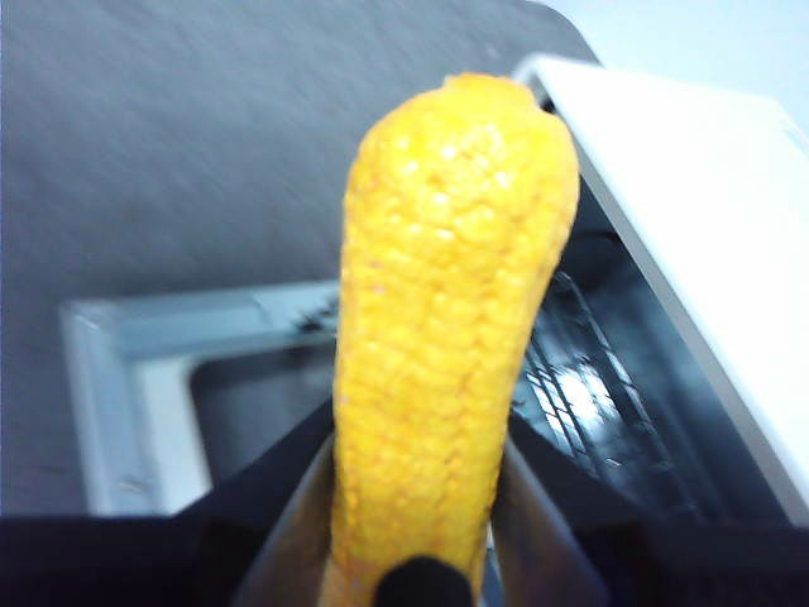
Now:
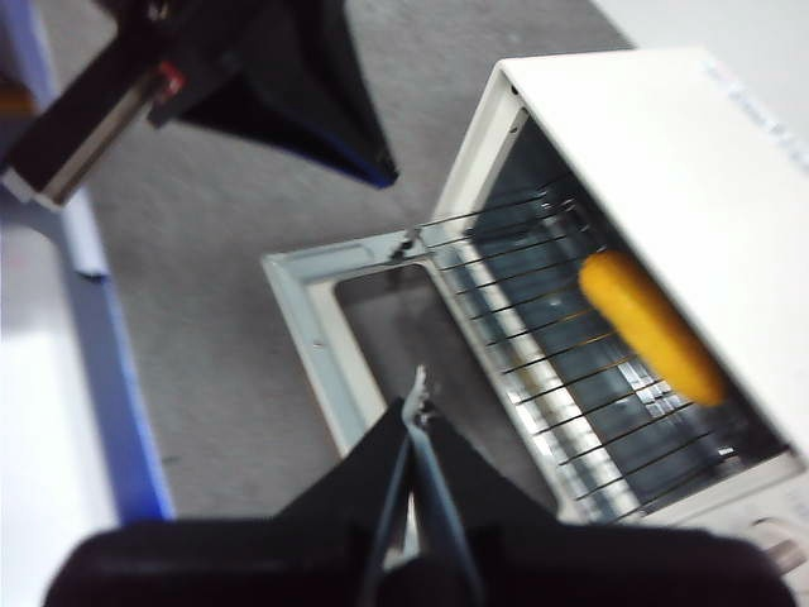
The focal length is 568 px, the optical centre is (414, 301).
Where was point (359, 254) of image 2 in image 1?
[248, 319]
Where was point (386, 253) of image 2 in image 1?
[292, 321]
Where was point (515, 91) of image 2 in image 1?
[549, 108]
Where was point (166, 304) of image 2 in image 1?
out of view
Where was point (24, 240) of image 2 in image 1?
out of view
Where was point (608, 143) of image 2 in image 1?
[703, 225]
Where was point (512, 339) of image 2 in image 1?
hidden
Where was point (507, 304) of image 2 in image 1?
hidden
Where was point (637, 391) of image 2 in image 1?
hidden
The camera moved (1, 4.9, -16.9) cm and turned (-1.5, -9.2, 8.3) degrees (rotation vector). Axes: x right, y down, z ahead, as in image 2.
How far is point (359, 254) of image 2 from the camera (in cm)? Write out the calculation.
Match in image 1: (248, 319)
Lens distortion: small
Corrected for the turn = (248, 319) rotated by (1.5, 9.2, -8.3) degrees = (346, 320)
Shift in y = 320 − 254 = 66 px
Pixels from centre = 320 − 301 = 19 px
Depth = (focal length × move down − pixels from centre × move ahead) / shift = (568 × 4.9 − 19 × (-16.9)) / 66 = (2783.2 − (-321.1)) / 66 = 3104.3 / 66 = 47.0 cm
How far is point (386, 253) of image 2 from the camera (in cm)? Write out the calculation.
Match in image 1: (292, 321)
Lens distortion: small
Corrected for the turn = (292, 321) rotated by (1.5, 9.2, -8.3) degrees = (388, 316)
Shift in y = 316 − 253 = 63 px
Pixels from centre = 316 − 301 = 15 px
Depth = (focal length × move down − pixels from centre × move ahead) / shift = (568 × 4.9 − 15 × (-16.9)) / 63 = (2783.2 − (-253.5)) / 63 = 3036.7 / 63 = 48.2 cm
